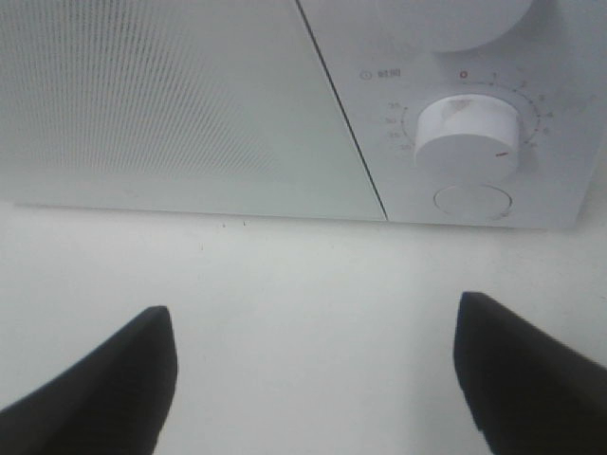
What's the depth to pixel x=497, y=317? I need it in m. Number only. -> 0.106
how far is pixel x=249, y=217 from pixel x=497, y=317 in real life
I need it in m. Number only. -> 0.235
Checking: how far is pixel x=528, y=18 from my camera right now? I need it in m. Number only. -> 0.132
